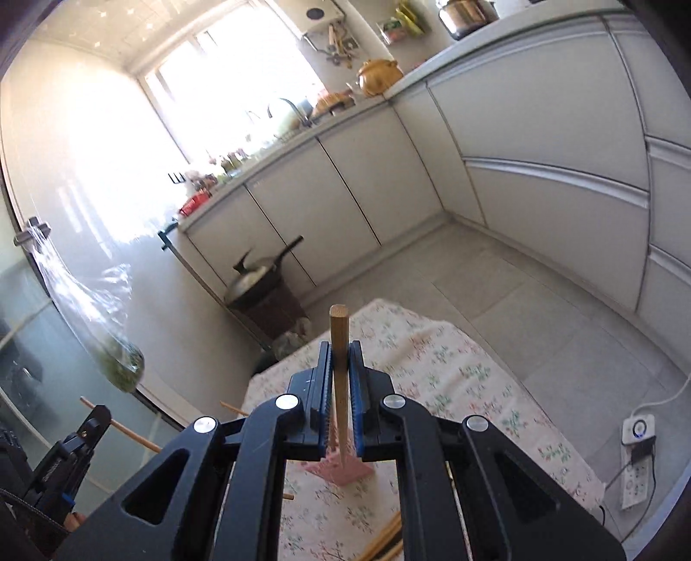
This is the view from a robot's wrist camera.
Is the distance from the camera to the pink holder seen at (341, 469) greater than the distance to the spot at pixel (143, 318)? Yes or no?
no
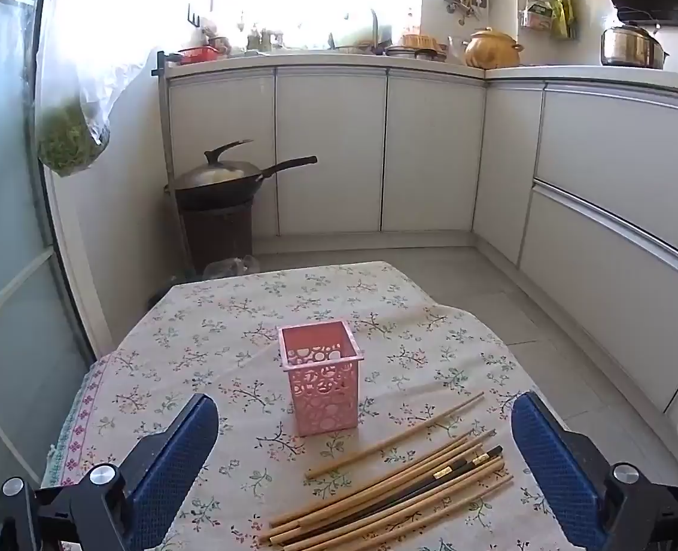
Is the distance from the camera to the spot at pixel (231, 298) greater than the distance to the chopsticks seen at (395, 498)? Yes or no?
yes
